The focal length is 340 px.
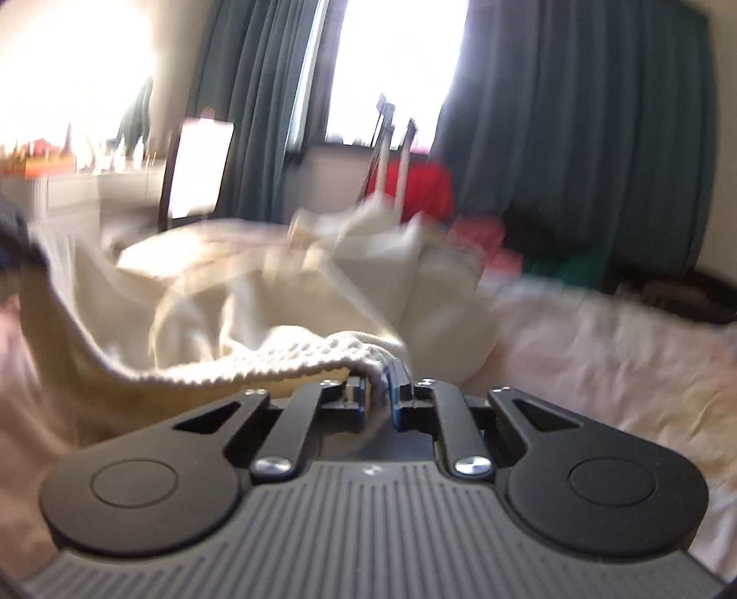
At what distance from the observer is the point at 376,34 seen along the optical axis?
160.2 centimetres

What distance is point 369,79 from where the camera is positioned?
1.70 metres

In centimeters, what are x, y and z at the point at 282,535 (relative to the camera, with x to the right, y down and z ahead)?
(-1.4, 3.6, 4.0)

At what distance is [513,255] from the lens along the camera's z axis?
1382mm

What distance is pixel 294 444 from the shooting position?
2.52 inches

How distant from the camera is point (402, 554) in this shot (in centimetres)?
3.8

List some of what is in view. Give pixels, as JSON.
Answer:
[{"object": "ribbed hem", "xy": [286, 360]}, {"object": "sweater", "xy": [359, 286]}]

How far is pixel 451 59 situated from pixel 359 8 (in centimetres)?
69.0

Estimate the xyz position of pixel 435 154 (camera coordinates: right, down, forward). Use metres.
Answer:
(0.293, -0.657, 1.567)

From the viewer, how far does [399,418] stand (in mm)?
96

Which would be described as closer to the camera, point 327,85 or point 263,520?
point 263,520

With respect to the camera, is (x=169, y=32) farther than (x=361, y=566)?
Yes

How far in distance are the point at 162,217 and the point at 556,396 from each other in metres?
1.42

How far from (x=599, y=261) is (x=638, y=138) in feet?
2.41

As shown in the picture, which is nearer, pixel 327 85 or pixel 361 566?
pixel 361 566

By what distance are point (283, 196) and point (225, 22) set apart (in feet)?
4.26

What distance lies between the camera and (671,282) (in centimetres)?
144.0

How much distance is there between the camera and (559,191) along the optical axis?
1506 millimetres
